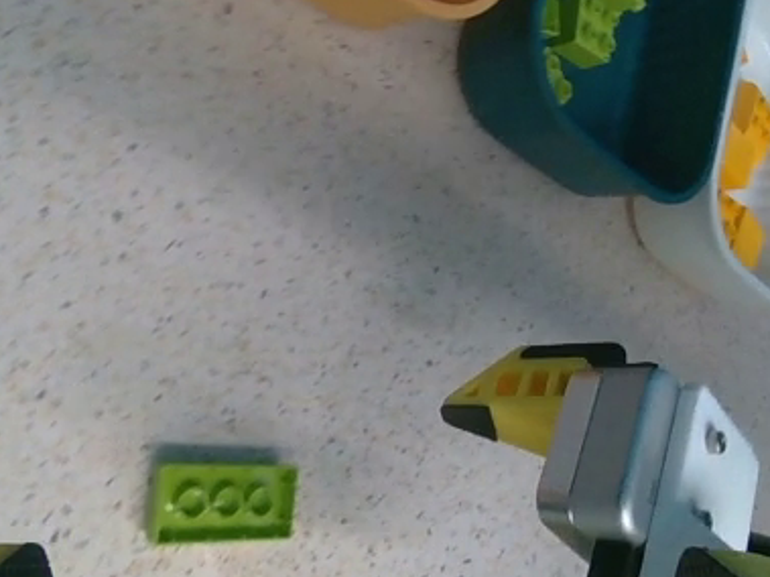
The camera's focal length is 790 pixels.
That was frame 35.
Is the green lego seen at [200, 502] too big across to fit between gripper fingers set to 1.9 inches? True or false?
false
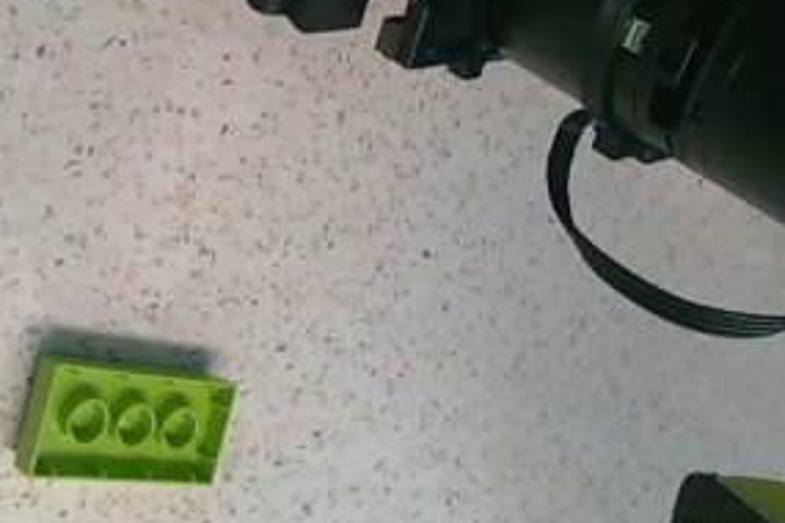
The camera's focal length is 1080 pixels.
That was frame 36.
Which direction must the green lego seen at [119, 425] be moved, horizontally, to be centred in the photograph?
right
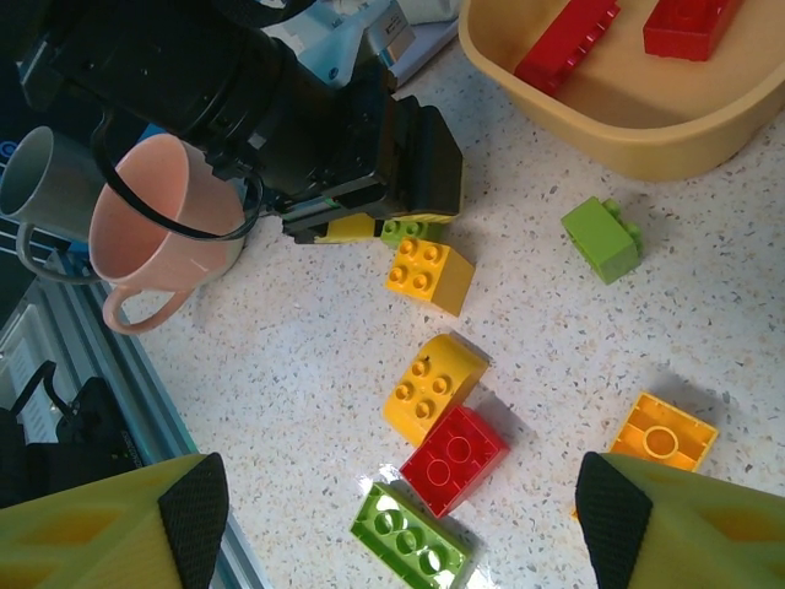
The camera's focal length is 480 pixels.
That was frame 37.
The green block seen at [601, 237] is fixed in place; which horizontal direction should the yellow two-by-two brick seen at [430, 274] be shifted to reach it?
right
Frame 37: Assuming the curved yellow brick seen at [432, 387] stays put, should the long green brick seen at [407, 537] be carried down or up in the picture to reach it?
up
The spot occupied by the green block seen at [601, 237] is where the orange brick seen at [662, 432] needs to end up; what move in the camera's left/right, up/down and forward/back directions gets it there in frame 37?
left by 0.6 inches, up by 3.3 inches and forward by 0.9 inches
